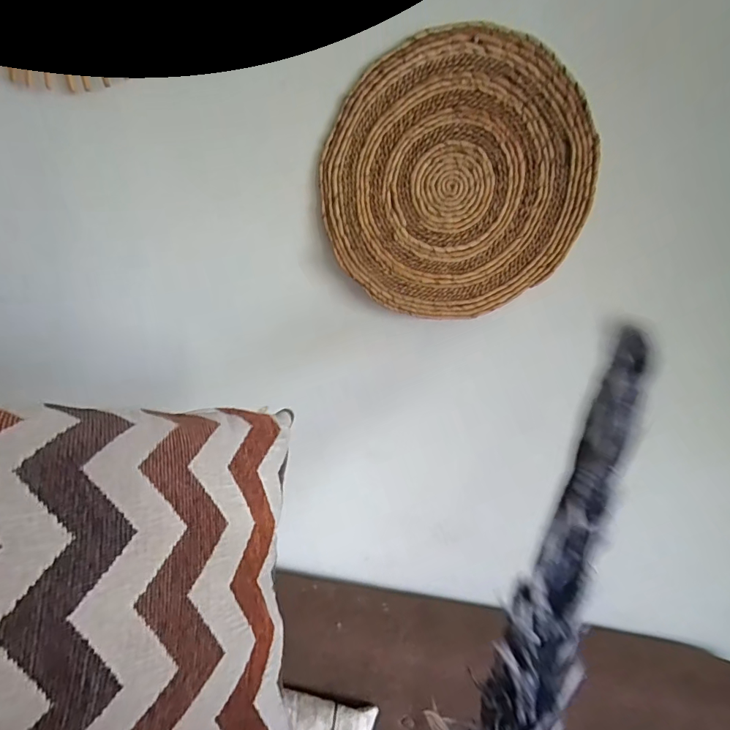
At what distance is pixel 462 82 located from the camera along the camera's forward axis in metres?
0.573

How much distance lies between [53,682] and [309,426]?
60.8cm

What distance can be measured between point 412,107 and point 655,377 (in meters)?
0.859

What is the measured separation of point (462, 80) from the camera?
0.573 meters

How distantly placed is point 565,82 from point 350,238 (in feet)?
1.092

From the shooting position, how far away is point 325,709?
75.1cm

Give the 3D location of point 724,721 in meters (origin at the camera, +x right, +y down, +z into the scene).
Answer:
(0.564, 0.559, 0.698)

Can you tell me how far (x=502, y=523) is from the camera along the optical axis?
72.5 centimetres

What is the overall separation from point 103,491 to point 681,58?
1005mm

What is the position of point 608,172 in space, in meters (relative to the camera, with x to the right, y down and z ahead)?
(0.642, -0.505, 1.172)

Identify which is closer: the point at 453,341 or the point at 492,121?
the point at 492,121

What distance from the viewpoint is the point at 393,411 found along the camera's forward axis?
79.9 cm

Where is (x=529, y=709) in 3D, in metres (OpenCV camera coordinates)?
(0.127, 0.265, 0.344)

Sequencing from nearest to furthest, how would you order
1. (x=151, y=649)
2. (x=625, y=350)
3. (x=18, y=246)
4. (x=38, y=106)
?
(x=151, y=649)
(x=625, y=350)
(x=38, y=106)
(x=18, y=246)

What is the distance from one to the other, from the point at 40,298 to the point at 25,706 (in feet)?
2.409

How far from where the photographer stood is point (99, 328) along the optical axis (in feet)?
2.584

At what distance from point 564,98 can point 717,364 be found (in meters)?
0.702

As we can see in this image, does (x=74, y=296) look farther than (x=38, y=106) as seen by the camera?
Yes

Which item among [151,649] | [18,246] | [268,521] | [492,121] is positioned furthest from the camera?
[18,246]

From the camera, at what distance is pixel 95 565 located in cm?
26.6

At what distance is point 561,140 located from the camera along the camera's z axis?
0.585m

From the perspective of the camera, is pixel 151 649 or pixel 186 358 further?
pixel 186 358

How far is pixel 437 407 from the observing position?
773 millimetres
